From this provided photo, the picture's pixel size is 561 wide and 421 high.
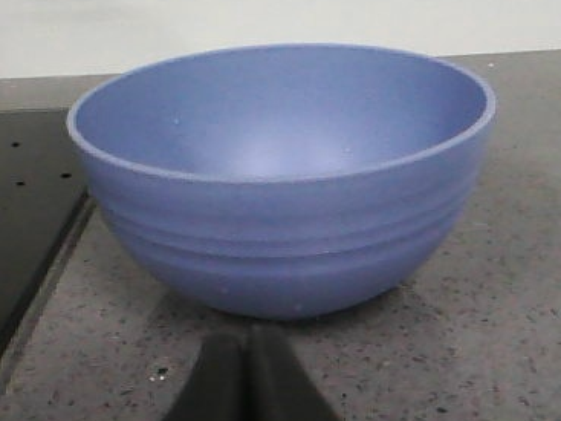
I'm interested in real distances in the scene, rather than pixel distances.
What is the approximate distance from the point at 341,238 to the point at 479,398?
2.59 inches

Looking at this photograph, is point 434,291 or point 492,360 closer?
point 492,360

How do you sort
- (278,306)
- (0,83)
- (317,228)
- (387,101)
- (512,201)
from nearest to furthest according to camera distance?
(317,228), (278,306), (387,101), (512,201), (0,83)

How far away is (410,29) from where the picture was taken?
0.584m

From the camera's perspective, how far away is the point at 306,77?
337mm

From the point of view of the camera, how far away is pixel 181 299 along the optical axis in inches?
11.20

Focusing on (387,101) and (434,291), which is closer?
(434,291)

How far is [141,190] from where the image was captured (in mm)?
216

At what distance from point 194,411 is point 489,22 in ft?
1.818

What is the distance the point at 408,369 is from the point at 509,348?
0.036m

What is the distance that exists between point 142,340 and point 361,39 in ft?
1.262

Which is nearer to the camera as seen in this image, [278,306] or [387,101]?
[278,306]

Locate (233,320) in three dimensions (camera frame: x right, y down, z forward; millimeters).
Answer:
(-17, 40, 270)

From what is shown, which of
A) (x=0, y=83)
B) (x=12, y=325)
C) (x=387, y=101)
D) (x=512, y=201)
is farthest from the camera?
(x=0, y=83)

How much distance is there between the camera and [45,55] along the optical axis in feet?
1.855

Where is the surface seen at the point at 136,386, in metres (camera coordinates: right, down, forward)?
(-0.046, 0.056, 0.240)

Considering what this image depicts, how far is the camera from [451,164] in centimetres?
22.0

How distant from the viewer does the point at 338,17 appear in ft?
1.887

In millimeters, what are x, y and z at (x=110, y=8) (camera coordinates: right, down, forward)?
(-128, -152, 555)

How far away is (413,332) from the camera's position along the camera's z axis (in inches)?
10.23

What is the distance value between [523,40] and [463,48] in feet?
0.154

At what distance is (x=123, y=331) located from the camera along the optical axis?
0.877 feet

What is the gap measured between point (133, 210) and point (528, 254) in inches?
6.45
